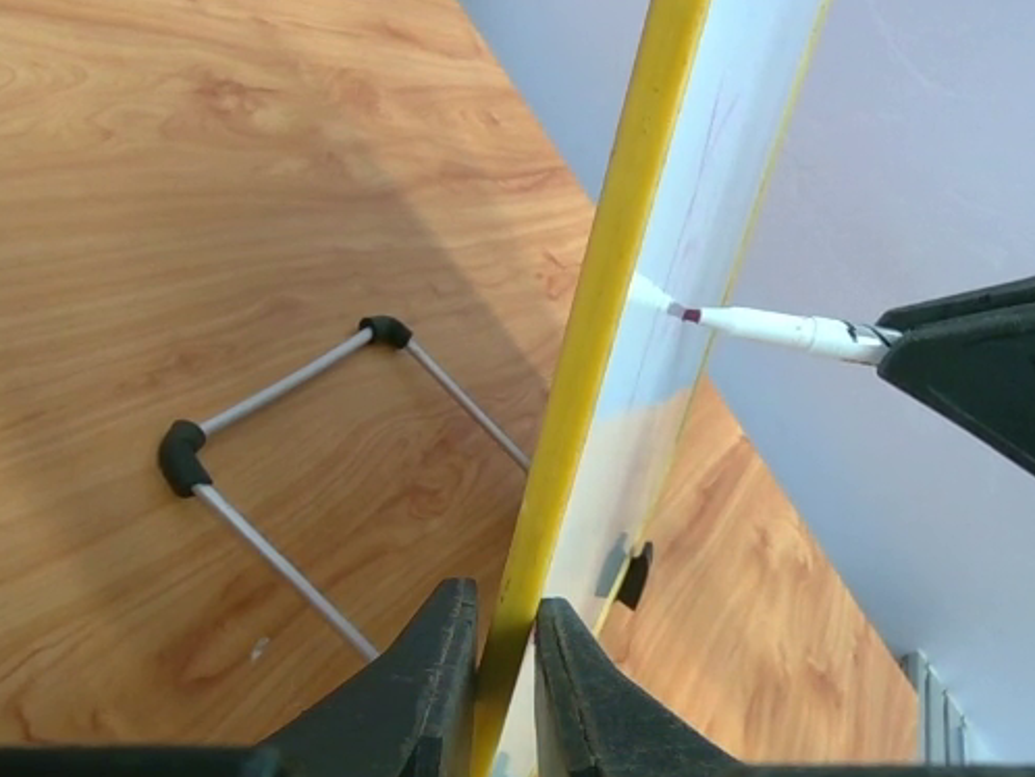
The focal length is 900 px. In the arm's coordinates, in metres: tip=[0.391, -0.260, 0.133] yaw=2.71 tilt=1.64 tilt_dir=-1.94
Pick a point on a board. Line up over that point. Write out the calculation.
Board: at (684, 82)
Going straight down, the gripper lands at: (504, 609)
Offset right in the picture: about -0.044 m (measured parallel to the ground, though from here the point appears right of the landing spot)
Offset up in the picture: about 0.006 m
Picture right, in the arm's axes = (cos(yaw), sin(yaw)) = (cos(2.71), sin(2.71)) = (-0.908, 0.418)
Picture up, in the arm's axes = (-sin(yaw), cos(yaw)) = (-0.418, -0.908)
Move = offset right * picture right + offset up * picture up = -0.044 * (-0.908, 0.418) + 0.006 * (-0.418, -0.908) = (0.037, -0.024) m
Goal = tip + move = (0.391, -0.260) + (0.037, -0.024) = (0.428, -0.284) m
Distance to move = sqrt(0.037^2 + (-0.024)^2) = 0.044 m
Lined up already (within 0.02 m)? 0.044 >= 0.02, so no
